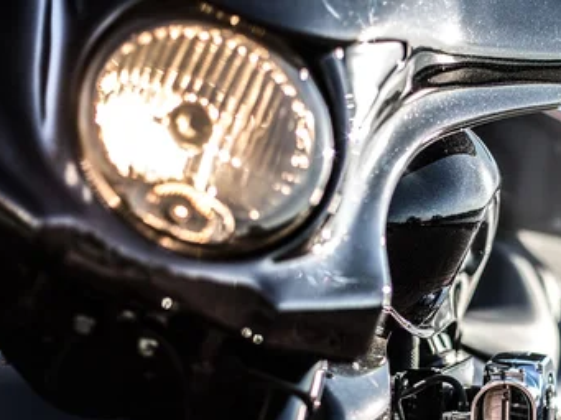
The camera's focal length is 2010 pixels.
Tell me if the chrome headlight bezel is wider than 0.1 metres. Yep.
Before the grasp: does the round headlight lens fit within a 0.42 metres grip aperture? Yep.
